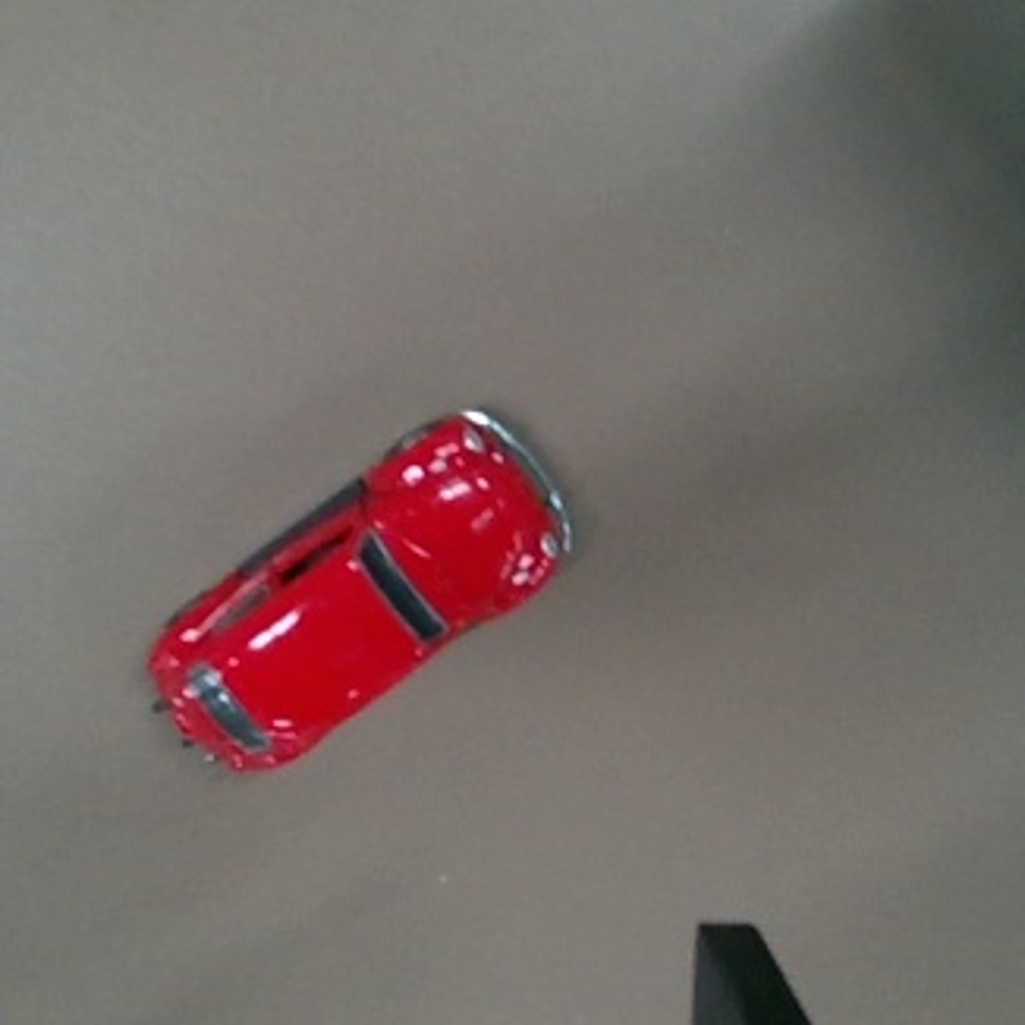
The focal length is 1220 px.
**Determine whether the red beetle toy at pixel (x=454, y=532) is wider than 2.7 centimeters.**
yep

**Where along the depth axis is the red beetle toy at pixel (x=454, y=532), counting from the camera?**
approx. 28.2 centimeters

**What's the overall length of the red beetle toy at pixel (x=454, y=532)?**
approx. 10.9 centimeters

